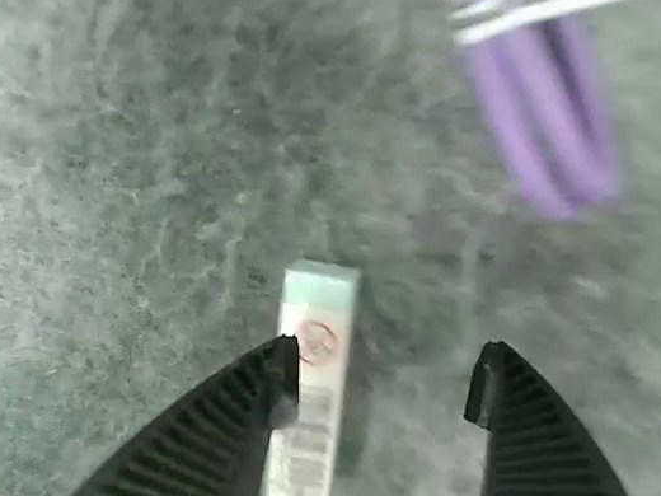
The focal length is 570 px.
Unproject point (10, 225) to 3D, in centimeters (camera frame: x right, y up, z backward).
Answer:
(-8.6, 0.6, -15.8)

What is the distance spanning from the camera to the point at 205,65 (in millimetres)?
146

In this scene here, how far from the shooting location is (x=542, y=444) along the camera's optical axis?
96 millimetres

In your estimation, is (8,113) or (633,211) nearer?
(633,211)

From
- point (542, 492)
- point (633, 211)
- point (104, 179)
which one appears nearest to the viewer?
point (542, 492)

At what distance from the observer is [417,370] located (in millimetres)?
143

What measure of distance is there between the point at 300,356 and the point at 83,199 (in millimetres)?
71

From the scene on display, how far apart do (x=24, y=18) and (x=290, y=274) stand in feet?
0.316

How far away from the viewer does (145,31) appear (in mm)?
148

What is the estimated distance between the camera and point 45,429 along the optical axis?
161 millimetres

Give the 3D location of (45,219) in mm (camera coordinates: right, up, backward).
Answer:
(-76, 8, -156)

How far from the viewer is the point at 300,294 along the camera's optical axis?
13.9cm

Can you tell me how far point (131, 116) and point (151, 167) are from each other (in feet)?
0.045

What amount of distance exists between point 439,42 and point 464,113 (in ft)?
0.058

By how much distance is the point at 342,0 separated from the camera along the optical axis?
0.456 ft

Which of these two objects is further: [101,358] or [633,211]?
[101,358]

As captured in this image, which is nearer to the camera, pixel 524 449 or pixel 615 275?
pixel 524 449

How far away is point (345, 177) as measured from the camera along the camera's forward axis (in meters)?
0.142

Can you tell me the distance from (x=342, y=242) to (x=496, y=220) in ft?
0.124

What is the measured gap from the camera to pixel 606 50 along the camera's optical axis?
0.429 ft

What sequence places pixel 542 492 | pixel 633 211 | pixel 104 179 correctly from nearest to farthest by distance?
1. pixel 542 492
2. pixel 633 211
3. pixel 104 179

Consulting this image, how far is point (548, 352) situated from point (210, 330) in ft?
0.281

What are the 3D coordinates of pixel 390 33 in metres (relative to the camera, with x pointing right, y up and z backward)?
(0.014, 0.051, -0.138)
